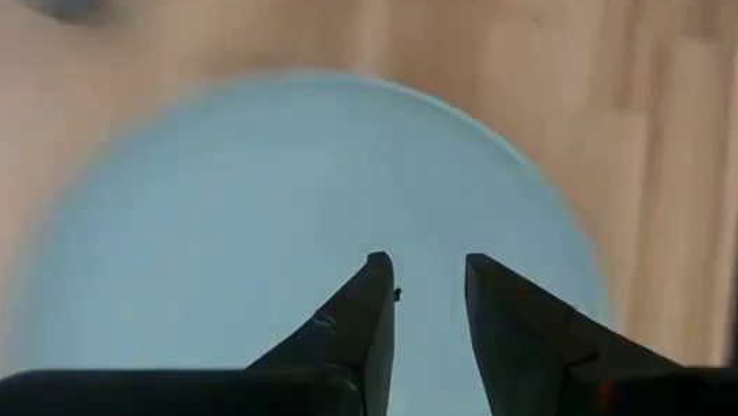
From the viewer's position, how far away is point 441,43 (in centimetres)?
21.5

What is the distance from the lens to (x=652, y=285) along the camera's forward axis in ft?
0.750

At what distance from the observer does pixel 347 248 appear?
221 mm

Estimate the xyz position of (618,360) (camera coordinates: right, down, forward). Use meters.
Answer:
(0.033, 0.020, 0.060)

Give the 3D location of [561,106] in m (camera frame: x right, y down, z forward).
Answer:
(0.095, -0.050, 0.219)

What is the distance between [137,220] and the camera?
21.6cm

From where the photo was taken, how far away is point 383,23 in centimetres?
21.3

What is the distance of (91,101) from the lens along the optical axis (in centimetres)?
21.1

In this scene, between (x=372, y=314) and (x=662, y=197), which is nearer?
(x=372, y=314)

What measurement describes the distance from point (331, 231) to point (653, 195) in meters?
0.163

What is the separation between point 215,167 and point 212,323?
0.243 feet

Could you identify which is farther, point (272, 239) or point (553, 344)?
point (272, 239)

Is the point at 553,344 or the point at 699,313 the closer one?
the point at 553,344

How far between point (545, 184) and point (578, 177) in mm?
18

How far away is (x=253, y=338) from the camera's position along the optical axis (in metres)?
0.223

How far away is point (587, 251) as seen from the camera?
226 millimetres

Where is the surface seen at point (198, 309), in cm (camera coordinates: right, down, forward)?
(-8.1, 4.8, 22.1)

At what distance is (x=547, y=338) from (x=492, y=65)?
0.177m

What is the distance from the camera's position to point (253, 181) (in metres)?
0.217

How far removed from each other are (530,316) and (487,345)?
0.019 metres

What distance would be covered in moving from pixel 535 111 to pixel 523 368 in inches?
6.81
